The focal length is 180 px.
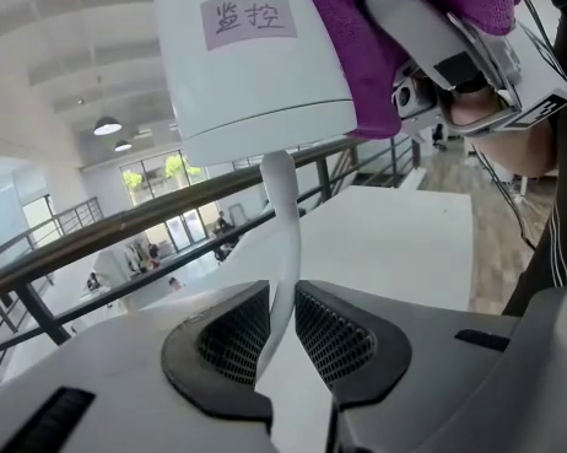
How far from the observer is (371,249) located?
1.787ft

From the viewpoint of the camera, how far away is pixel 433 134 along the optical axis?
392.3 centimetres

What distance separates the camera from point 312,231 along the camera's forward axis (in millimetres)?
720

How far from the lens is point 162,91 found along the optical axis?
12.172 feet

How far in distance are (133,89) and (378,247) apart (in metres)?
5.879

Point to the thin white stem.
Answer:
(285,233)

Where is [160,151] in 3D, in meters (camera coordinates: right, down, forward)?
(-4.846, -2.753, 6.015)

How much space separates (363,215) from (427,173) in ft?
10.770

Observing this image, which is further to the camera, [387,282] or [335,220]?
[335,220]

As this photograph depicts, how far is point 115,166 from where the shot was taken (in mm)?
5147

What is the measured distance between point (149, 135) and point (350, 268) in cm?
751.0

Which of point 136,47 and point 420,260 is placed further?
point 136,47

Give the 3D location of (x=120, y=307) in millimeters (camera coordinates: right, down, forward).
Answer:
(-4468, 2485, 4158)

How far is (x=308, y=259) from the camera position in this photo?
1.926 ft

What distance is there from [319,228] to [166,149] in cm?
775.6

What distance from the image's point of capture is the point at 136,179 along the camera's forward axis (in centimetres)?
578.3

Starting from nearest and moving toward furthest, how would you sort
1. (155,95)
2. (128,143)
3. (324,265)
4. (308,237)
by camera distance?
1. (324,265)
2. (308,237)
3. (155,95)
4. (128,143)

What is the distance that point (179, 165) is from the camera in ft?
21.738
